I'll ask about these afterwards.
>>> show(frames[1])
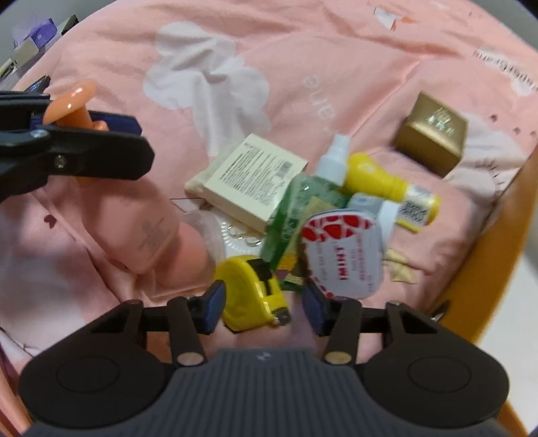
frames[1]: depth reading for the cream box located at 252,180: 19.3 centimeters
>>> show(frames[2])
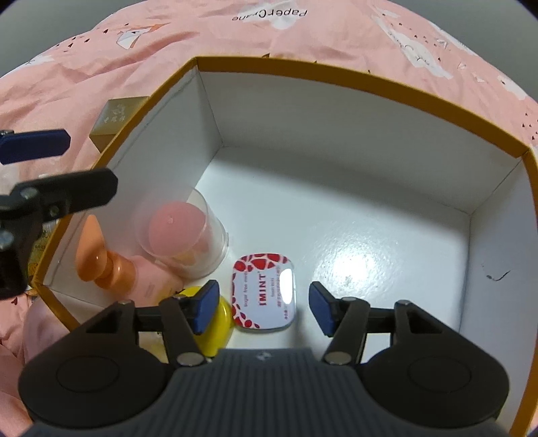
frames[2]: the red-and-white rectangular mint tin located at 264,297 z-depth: 16.6 centimeters
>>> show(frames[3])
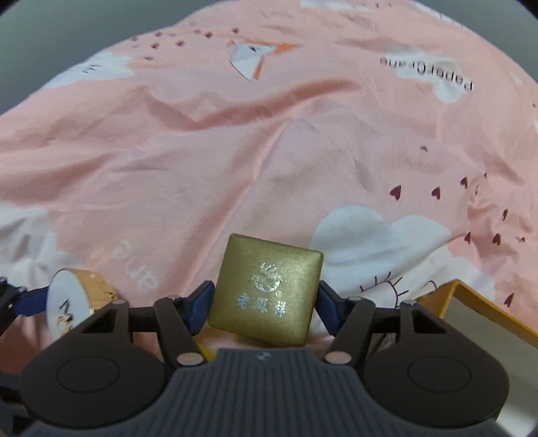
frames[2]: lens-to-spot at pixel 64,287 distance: 11.4 centimeters
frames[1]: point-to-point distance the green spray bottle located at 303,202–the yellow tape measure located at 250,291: 6.6 centimeters
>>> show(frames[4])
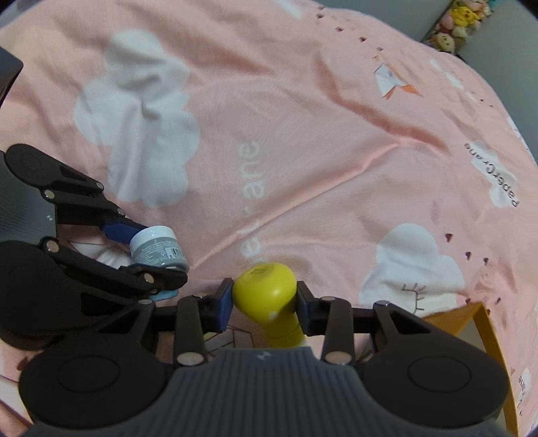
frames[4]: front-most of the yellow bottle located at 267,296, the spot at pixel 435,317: the yellow bottle located at 267,296
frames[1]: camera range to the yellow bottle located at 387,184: 17.0 centimeters
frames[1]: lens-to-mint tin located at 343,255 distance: 14.5 centimeters
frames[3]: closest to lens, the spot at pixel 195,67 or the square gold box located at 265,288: the square gold box located at 265,288
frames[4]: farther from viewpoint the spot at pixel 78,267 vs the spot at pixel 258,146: the spot at pixel 258,146
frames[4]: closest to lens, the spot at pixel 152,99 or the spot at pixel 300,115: the spot at pixel 152,99
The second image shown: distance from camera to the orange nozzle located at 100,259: 12.3 centimeters
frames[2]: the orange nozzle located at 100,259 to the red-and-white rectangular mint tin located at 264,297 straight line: 10.8 centimeters
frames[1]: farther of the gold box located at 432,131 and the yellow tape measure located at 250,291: the gold box
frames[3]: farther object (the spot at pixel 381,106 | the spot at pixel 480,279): the spot at pixel 381,106
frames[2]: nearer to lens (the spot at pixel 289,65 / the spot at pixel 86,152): the spot at pixel 289,65
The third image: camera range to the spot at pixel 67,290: 12.0 centimeters
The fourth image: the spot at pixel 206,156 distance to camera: 19.7 centimeters
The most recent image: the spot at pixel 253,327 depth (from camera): 18.0 centimeters
